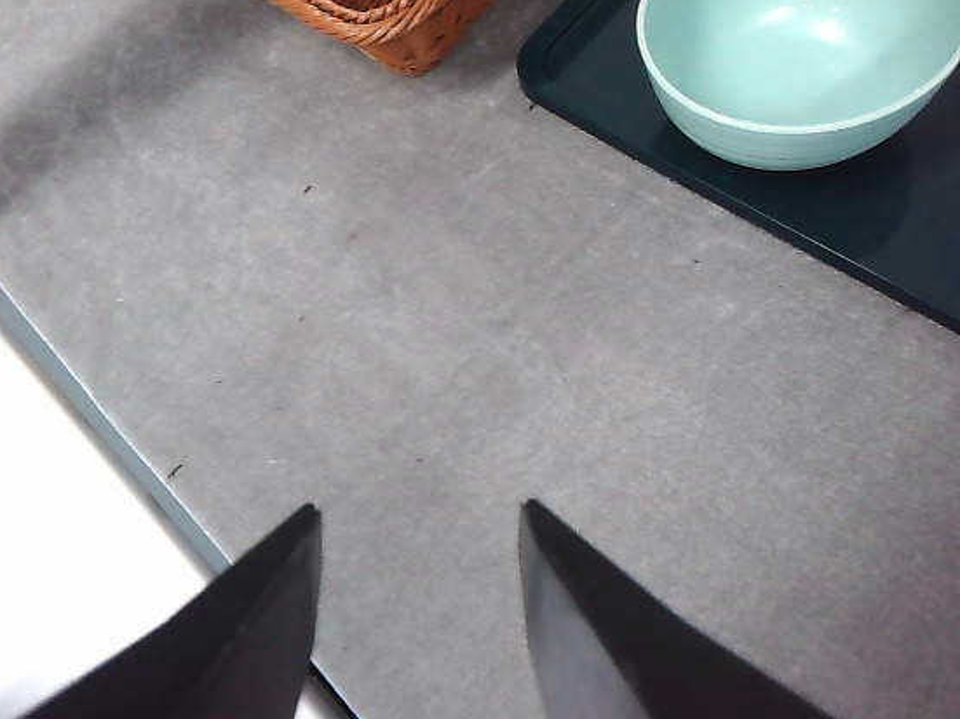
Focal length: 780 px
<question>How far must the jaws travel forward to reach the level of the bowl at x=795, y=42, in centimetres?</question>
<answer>27.9 cm.</answer>
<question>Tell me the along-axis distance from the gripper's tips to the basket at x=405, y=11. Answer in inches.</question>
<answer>11.1 in.</answer>
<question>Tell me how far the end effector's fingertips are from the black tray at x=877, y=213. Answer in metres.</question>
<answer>0.280 m.</answer>
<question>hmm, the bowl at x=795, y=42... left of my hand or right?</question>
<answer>Right.</answer>
